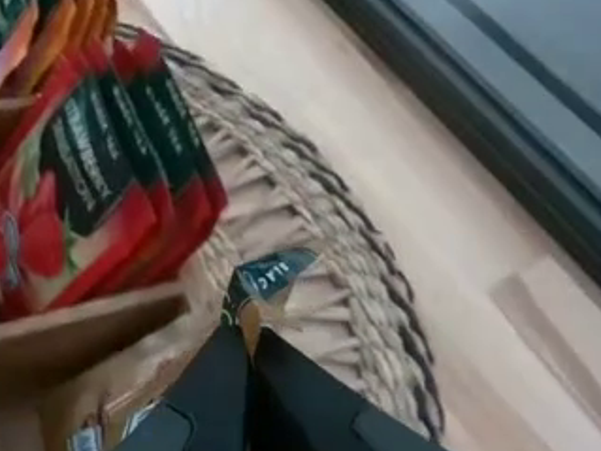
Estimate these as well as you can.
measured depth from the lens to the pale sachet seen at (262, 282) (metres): 0.11
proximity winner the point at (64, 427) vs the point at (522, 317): point at (64, 427)
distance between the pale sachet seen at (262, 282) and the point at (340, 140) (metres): 0.18
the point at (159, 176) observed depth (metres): 0.15
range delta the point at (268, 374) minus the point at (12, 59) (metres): -0.10
